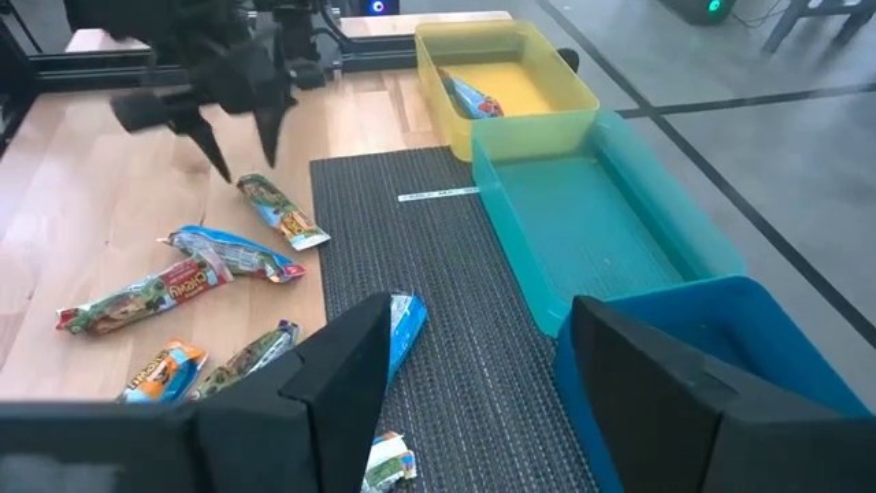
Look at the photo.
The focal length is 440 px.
how much further forward from the gripper tips to the white strip at (x=470, y=191)
a) 41.7 centimeters b) 20.4 centimeters c) 10.0 centimeters
-> a) 41.7 centimeters
Please find the distance between the blue bin at (x=719, y=314) and the gripper's fingertips.
a) 22.0 centimeters b) 12.5 centimeters c) 38.8 centimeters
-> c) 38.8 centimeters
